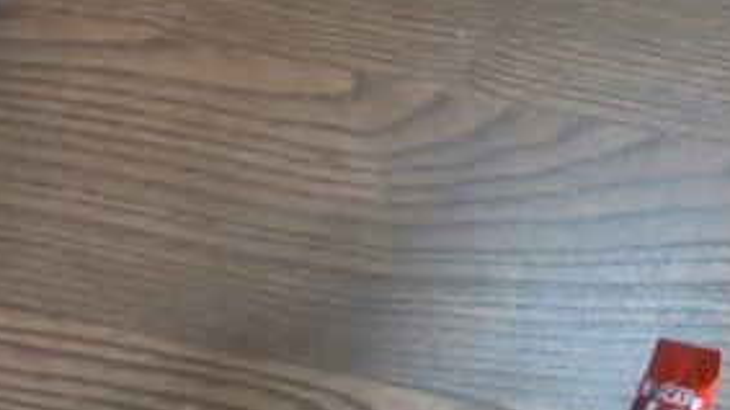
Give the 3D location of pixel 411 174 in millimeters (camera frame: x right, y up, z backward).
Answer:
(20, 13, -347)

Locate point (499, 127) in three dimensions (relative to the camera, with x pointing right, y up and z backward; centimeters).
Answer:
(5.7, 3.2, -34.8)

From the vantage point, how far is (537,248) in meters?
0.336

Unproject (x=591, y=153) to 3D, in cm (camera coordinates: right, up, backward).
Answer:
(9.5, 2.2, -34.2)

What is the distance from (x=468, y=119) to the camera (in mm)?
349

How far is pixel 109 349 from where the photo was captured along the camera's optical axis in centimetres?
34.1

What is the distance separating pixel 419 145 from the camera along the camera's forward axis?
1.145 feet

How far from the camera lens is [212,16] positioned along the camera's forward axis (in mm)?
368

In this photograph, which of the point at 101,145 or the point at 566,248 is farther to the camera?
the point at 101,145

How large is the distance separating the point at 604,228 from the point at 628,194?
0.018m

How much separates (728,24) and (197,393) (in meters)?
0.270

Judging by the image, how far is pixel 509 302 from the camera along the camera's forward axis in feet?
1.090

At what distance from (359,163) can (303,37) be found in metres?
0.061

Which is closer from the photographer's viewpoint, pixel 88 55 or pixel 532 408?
pixel 532 408

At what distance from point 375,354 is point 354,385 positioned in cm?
1.4

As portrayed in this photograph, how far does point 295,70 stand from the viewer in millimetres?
360

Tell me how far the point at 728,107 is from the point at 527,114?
0.087m

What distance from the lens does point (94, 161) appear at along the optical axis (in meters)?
0.358

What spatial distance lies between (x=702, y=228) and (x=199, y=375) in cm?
21.0

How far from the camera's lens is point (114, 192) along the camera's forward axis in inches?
13.96
